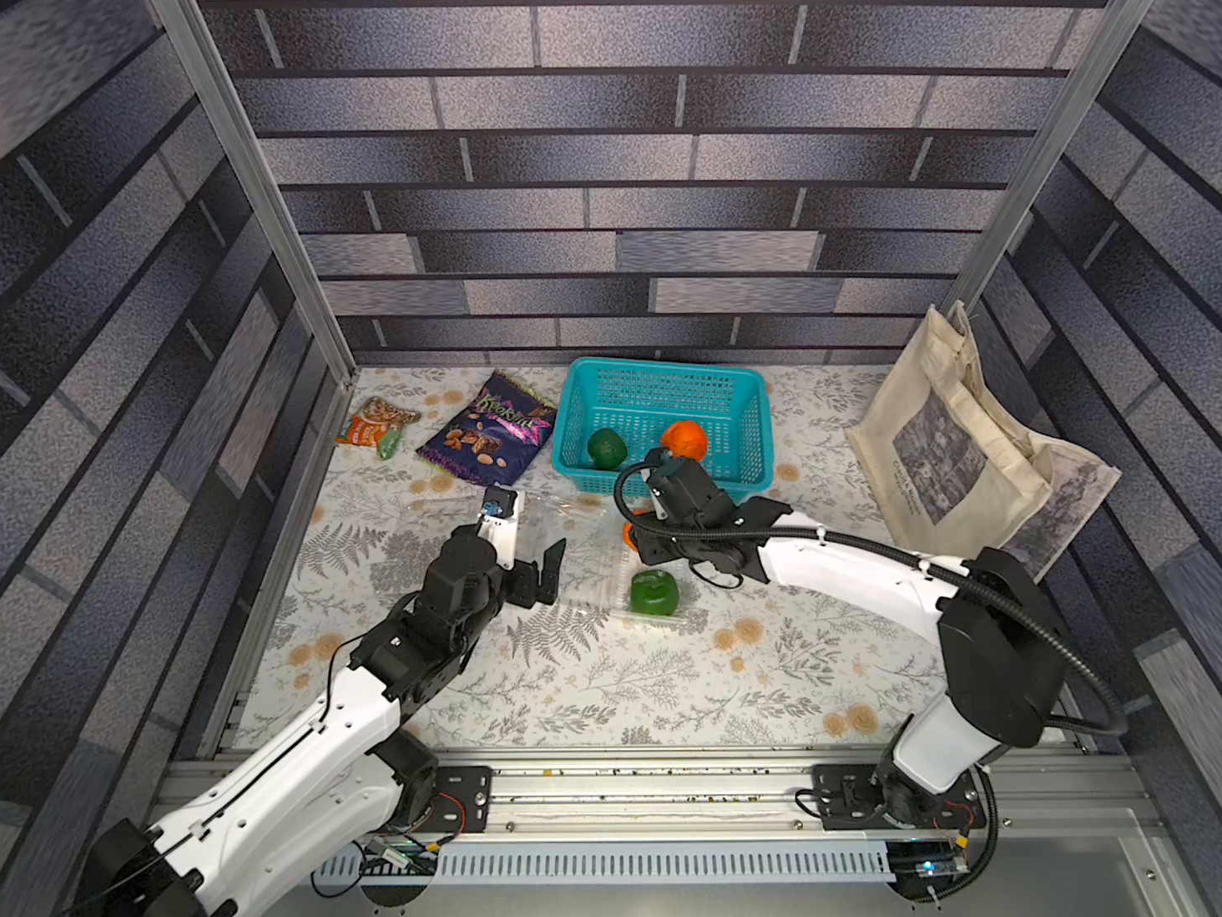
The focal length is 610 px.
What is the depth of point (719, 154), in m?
0.947
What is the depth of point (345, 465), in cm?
109.4
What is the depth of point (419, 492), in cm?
105.2
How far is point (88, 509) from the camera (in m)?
0.648
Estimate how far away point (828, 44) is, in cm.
83.1
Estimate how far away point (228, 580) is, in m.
0.897
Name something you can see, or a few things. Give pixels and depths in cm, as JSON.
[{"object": "aluminium rail frame", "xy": [700, 833], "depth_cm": 75.1}, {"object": "small orange green snack bag", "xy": [379, 424], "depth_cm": 109.1}, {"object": "purple candy bag", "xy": [493, 438], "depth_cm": 105.5}]
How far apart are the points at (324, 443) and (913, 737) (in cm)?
106.5
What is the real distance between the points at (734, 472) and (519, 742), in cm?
55.3
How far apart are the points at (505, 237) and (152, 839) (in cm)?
89.2
